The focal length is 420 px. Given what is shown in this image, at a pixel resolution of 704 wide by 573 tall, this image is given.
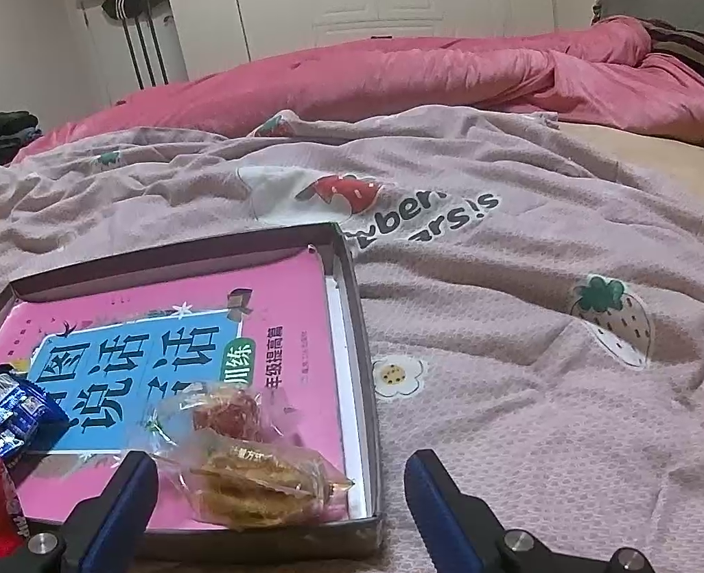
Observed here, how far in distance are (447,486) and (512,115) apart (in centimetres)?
54.3

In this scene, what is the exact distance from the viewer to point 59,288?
1.011ft

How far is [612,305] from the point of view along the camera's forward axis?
23.0 centimetres

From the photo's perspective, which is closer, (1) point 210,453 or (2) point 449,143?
(1) point 210,453

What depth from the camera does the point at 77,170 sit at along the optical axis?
1.747ft

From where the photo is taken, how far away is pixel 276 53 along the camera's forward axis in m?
2.282

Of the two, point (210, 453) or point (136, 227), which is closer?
point (210, 453)

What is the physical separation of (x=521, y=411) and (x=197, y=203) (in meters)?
0.365

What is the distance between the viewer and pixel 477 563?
0.066 metres

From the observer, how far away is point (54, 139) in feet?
2.542

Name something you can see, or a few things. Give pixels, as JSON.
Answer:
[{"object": "clear cracker packet", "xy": [255, 475]}]

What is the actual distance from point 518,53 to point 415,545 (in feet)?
3.101

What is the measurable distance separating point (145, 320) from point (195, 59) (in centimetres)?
256.2

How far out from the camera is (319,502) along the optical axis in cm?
12.3

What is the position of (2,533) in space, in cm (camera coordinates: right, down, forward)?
(-13.2, 9.2, 9.8)

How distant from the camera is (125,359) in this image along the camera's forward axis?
243 millimetres

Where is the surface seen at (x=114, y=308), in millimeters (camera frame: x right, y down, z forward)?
(-184, 13, 292)
